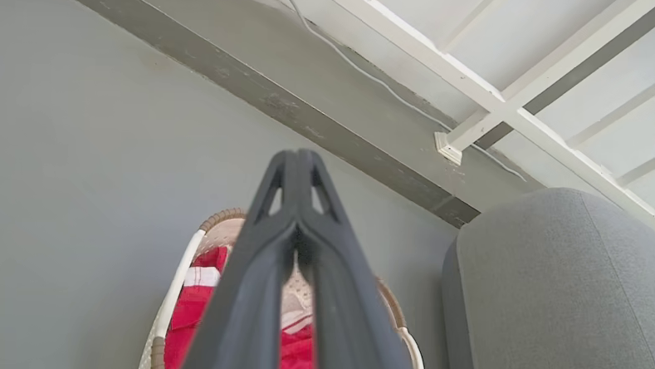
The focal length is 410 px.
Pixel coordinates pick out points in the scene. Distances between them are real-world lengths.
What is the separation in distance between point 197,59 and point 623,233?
72.0cm

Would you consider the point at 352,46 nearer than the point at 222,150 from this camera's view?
No

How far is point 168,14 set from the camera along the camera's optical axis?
2.176ft

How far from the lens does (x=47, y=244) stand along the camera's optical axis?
44.0 centimetres

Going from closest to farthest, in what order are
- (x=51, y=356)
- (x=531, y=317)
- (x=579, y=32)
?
(x=51, y=356) → (x=531, y=317) → (x=579, y=32)

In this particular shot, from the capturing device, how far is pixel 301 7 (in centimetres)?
98.3

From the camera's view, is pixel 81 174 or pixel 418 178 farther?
pixel 418 178

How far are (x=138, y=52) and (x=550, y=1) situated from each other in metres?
0.931

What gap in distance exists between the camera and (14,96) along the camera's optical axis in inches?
19.50

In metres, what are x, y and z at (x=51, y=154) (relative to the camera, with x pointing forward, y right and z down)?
(0.492, -0.362, -0.038)

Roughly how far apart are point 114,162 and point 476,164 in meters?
0.872

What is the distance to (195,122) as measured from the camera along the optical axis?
672 mm

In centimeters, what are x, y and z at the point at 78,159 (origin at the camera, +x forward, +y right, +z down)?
(51.0, -33.6, -3.3)

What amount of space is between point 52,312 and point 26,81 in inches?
13.04

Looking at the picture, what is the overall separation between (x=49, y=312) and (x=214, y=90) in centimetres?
46.6

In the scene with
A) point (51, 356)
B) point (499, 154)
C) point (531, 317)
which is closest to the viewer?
point (51, 356)

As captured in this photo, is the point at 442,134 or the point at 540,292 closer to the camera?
the point at 540,292

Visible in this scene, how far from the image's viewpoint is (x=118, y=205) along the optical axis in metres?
0.515

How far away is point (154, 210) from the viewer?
54.3 cm

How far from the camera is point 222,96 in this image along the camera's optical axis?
0.746 meters

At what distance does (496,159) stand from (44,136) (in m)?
1.095

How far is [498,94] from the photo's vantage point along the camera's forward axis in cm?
89.8

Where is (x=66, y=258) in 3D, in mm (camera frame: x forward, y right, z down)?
(446, -302, 87)
